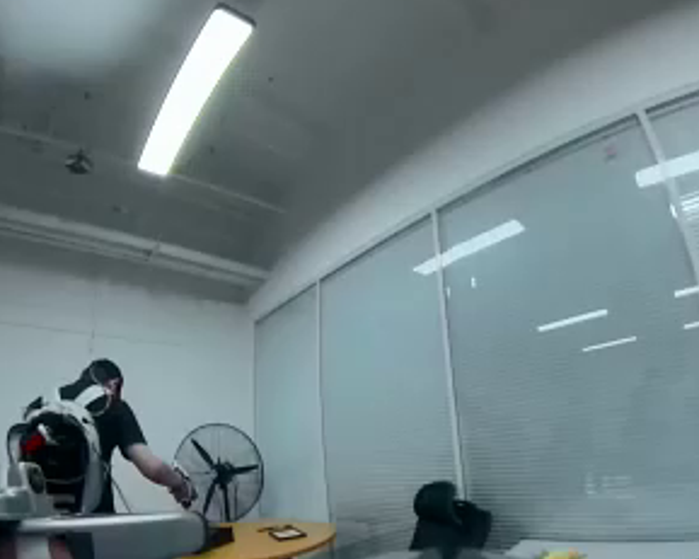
Input: Estimate the distance from the camera to point (552, 490).
Output: 1.04 metres
Input: Quick one: how much further out is point (356, 371) than point (264, 552)?
Output: 0.73 metres
Input: In this photo, does point (320, 291) lie less than 2 metres from the point the shot was taken from? Write 1 for yes and 0 for no.
Output: 0
Input: From the camera's point of view, is point (405, 298) or point (351, 131) farther away?
Output: point (351, 131)
Input: Find the distance between point (269, 129) and the camera.
Output: 3.16 metres
